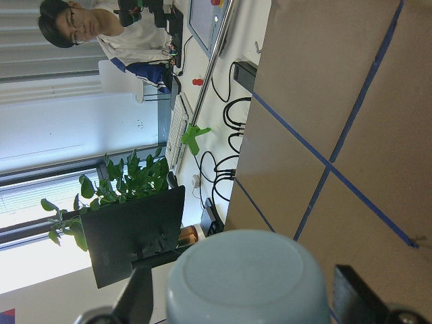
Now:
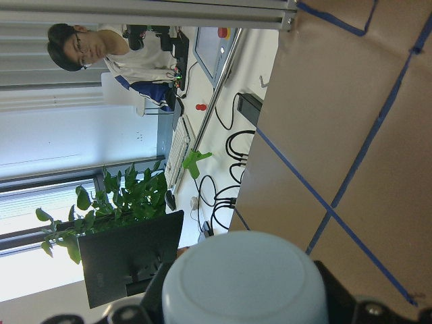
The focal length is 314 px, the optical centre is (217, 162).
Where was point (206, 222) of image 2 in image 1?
[208, 198]
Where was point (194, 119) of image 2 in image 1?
[191, 95]
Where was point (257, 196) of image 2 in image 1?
[256, 163]
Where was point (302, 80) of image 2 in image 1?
[296, 35]
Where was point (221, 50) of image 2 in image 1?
[215, 19]
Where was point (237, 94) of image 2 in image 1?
[233, 64]
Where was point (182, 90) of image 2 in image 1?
[178, 67]
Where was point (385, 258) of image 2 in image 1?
[385, 207]
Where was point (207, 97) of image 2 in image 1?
[203, 71]
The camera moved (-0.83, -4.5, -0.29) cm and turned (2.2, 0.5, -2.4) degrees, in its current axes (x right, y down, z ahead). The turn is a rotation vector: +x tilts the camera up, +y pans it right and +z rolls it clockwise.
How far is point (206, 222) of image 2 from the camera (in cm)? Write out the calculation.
Same point in image 1: (208, 198)
Lens distortion: small
With the camera's turn undone = (208, 198) rotated by (-2.2, -0.5, 2.4) degrees = (203, 210)
Parallax in y = 210 − 222 = -12 px
Pixels from centre = 210 − 162 = 48 px
Depth = (focal length × move down − pixels from centre × move ahead) ÷ parallax = (314 × (-4.5) − 48 × (-0.29)) ÷ (-12) = (-1413 − (-13.92)) ÷ (-12) = -1399.08 ÷ (-12) = 116.6 cm
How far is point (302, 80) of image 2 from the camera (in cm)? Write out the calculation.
Same point in image 1: (296, 35)
Lens distortion: small
With the camera's turn undone = (296, 35) rotated by (-2.2, -0.5, 2.4) degrees = (297, 52)
Parallax in y = 52 − 80 = -28 px
Pixels from centre = 52 − 162 = -110 px
Depth = (focal length × move down − pixels from centre × move ahead) ÷ parallax = (314 × (-4.5) − (-110) × (-0.29)) ÷ (-28) = (-1413 − 31.9) ÷ (-28) = -1444.9 ÷ (-28) = 51.6 cm
